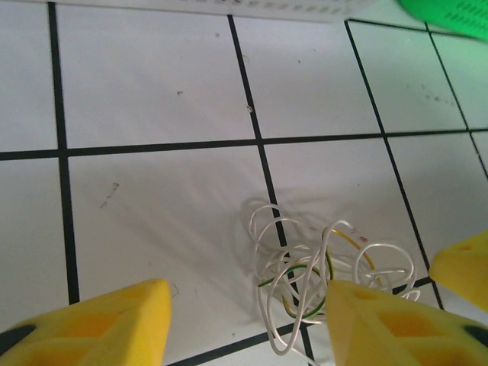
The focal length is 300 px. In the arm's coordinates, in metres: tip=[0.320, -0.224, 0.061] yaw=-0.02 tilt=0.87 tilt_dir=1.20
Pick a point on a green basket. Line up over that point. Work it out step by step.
Green basket: at (465, 17)
Where the gripper would land: (203, 293)
Gap right in the image ≈ 0.213 m
Gap up in the image ≈ 0.225 m
Image right, in the arm's axes = (cos(yaw), sin(yaw)) = (cos(-0.02), sin(-0.02)) = (1.000, -0.020)
Image up, in the arm's axes = (-sin(yaw), cos(yaw)) = (0.020, 1.000)
Move = gap right × image right + gap up × image up = 0.213 × (1.000, -0.020) + 0.225 × (0.020, 1.000) = (0.217, 0.221) m
New position = tip + move = (0.320, -0.224) + (0.217, 0.221) = (0.537, -0.003) m
Distance to move = √(0.217² + 0.221²) = 0.310 m
Lined up before the move (within 0.02 m)? 0.310 ≥ 0.02, so no
